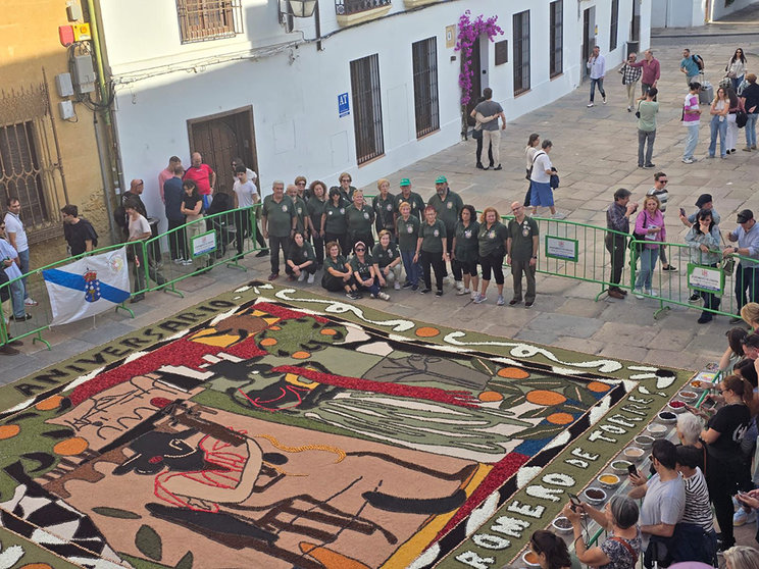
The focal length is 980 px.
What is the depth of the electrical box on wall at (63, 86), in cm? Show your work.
Edge pixels: (62, 73), (67, 97)
True span ≈ 36.7 cm
Apparent span = √((67 - 62)² + (97 - 73)²) = 25 px
Distance from the camera = focal length · true span / apparent span = 980 · 36.7 / 25 = 1438.6 cm
